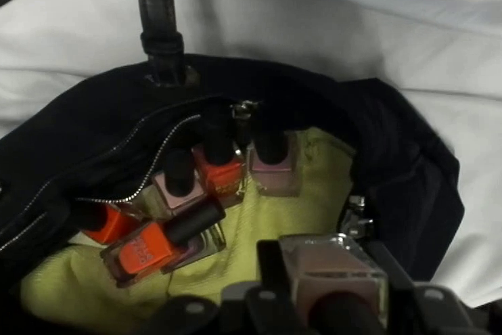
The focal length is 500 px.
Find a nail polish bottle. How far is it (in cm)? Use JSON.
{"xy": [152, 247], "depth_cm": 28.9}
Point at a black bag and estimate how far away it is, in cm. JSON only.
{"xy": [77, 154], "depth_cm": 26.4}
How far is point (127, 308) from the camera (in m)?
0.353
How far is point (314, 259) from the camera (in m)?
0.156
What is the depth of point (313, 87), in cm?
22.5
